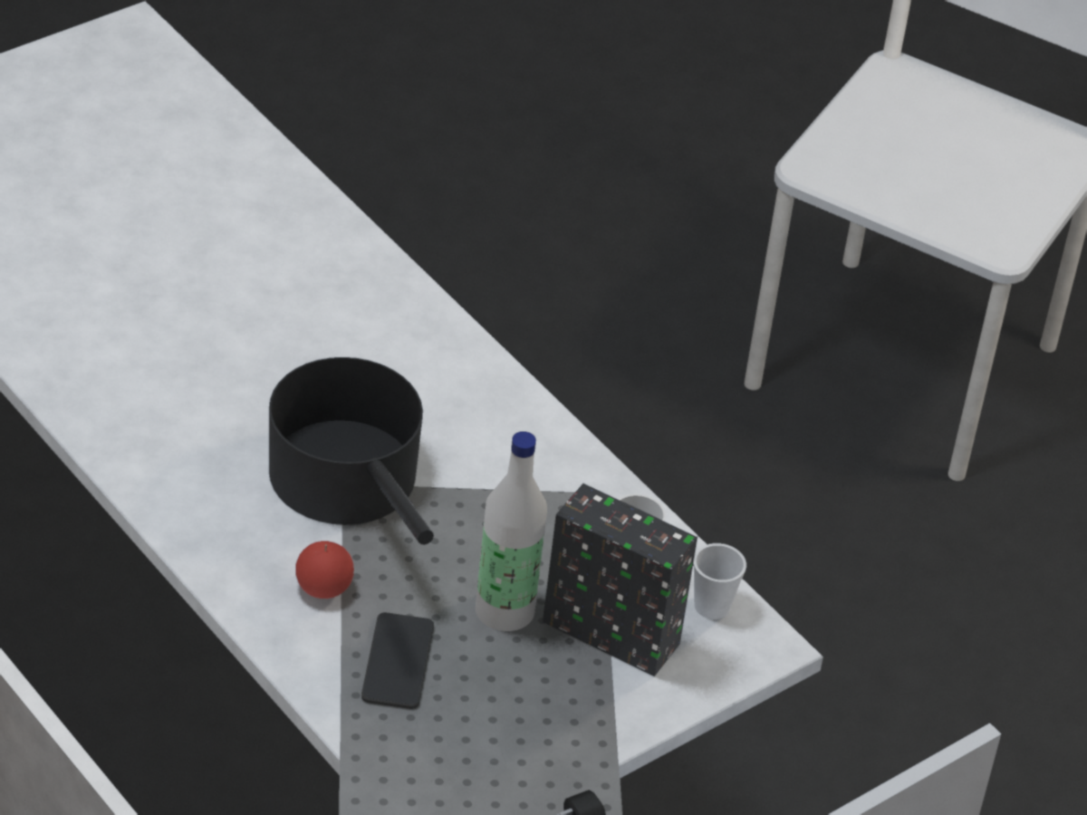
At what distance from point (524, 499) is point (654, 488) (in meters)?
1.363

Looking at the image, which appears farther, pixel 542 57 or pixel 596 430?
pixel 542 57

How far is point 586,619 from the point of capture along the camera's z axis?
13.798ft

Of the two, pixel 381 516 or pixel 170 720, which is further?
pixel 170 720

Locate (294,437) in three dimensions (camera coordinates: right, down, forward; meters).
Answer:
(-0.330, 0.040, 4.452)

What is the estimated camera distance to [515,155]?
19.795ft

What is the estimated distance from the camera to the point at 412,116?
608.9 cm

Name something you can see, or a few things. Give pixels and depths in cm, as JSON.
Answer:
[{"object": "pot", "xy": [346, 443], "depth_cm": 445.3}, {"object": "bottle", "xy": [512, 542], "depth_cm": 412.8}]

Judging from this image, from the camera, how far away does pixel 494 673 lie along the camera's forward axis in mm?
4184

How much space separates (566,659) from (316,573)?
33.1 centimetres

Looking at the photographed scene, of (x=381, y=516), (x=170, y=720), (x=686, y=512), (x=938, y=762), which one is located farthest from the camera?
(x=686, y=512)

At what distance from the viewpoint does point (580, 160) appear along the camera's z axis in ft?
19.809

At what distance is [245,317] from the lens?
462.1 cm

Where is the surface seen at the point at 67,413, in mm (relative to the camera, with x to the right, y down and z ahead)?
(-632, 8, 4455)

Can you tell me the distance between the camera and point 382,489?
4239 mm

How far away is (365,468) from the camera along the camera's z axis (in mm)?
4280

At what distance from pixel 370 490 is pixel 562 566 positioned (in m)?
0.298

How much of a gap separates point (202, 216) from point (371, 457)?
53.7 centimetres
